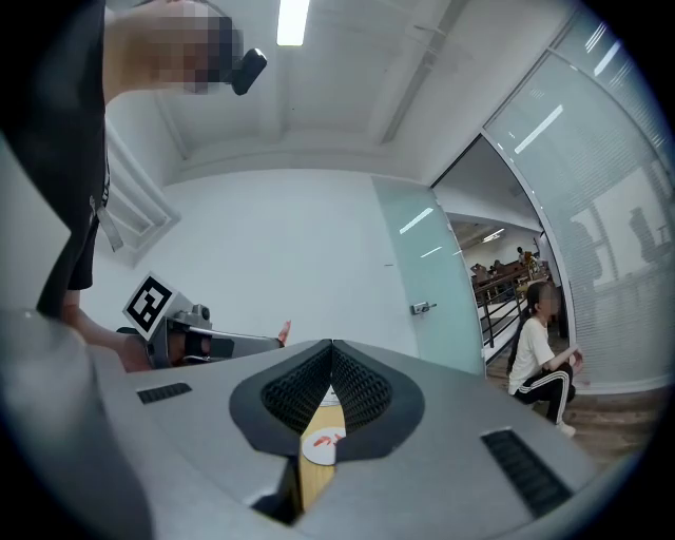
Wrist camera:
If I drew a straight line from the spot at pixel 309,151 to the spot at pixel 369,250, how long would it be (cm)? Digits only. 156.7
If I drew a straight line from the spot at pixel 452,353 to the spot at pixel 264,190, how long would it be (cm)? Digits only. 223.9
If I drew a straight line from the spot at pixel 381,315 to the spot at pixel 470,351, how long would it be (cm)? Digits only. 104.1
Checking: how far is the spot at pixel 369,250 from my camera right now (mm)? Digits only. 1332
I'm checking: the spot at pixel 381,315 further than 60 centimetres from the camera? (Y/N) Y
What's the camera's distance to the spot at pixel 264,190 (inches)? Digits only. 51.7
